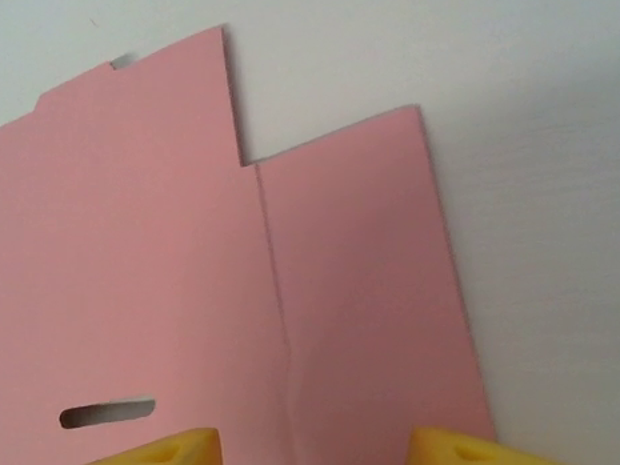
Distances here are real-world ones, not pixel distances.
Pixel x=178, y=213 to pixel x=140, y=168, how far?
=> 17 millimetres
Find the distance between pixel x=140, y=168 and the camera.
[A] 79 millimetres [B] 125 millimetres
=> B
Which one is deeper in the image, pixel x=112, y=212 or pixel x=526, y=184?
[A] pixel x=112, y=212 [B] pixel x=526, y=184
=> A
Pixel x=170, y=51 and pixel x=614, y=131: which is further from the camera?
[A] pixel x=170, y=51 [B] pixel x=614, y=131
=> A
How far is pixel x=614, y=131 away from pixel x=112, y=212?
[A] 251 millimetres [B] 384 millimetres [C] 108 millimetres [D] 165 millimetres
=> C
